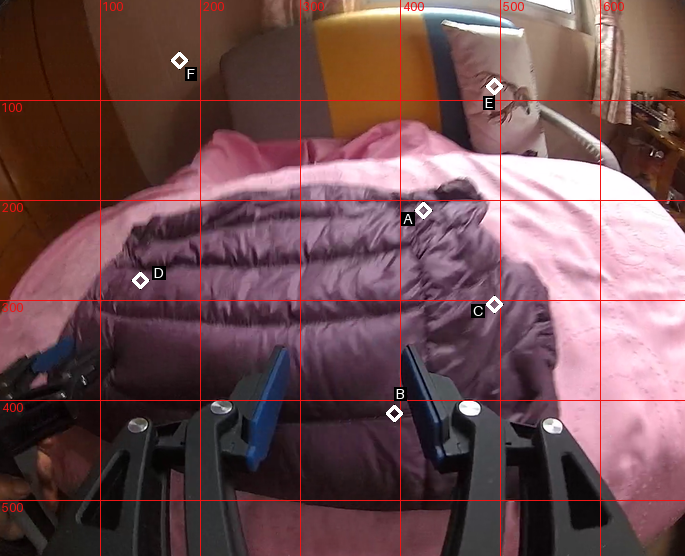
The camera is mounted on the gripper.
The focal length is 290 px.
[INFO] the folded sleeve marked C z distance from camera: 16.0 cm
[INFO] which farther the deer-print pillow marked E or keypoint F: keypoint F
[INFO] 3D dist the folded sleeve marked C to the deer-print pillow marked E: 91.6 cm
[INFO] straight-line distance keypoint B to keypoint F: 156.1 cm
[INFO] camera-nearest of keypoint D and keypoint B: keypoint B
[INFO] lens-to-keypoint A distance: 23.6 cm
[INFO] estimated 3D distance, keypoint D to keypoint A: 25.2 cm
